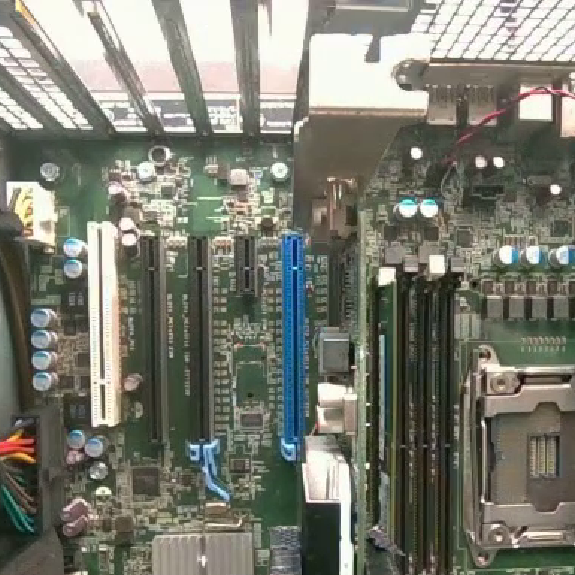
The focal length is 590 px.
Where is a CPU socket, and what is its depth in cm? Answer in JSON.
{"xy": [544, 424], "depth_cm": 27.0}
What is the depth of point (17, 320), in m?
0.250
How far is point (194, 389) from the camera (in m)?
0.259
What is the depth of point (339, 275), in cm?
26.2
